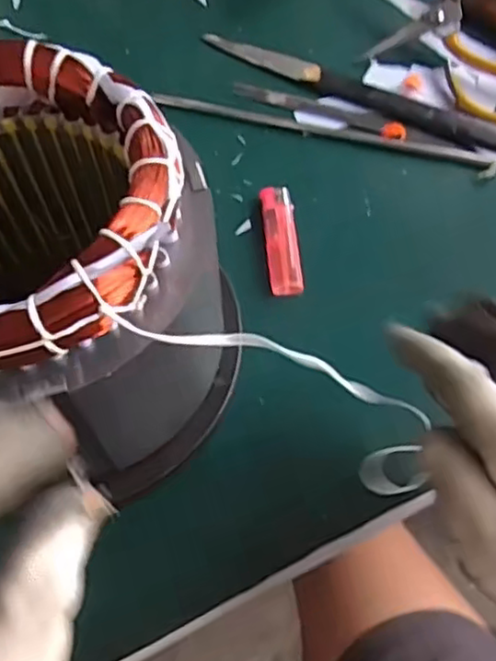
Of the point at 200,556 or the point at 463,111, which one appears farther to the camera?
the point at 463,111

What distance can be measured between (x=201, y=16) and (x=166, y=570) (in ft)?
1.429

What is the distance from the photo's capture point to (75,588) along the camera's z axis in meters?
0.187

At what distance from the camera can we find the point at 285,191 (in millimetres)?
446

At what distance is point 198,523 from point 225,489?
0.020 metres

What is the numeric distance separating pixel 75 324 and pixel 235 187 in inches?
10.27

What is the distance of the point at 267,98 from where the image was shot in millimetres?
497

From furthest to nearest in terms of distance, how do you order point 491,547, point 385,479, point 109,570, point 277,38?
point 277,38 > point 385,479 > point 109,570 > point 491,547

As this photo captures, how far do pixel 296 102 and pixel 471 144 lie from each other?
5.15 inches

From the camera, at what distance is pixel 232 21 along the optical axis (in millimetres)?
538

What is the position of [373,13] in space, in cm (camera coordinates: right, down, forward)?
(10.3, -26.0, 53.6)

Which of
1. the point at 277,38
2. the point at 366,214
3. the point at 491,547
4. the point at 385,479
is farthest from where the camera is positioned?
the point at 277,38

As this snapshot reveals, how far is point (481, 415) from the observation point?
271 millimetres

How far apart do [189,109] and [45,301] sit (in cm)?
31.6

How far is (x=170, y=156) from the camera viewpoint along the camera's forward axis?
0.244m

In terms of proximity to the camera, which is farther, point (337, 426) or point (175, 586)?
point (337, 426)

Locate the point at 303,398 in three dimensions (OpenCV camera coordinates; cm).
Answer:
(3.2, 3.9, 38.8)

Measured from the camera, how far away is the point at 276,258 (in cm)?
42.5

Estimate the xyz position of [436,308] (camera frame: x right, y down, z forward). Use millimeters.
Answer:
(93, -11, 329)

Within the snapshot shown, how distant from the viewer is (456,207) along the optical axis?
0.454m

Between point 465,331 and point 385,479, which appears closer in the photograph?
point 465,331

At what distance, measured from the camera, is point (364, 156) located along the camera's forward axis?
0.472 metres

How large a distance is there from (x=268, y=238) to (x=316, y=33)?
213mm
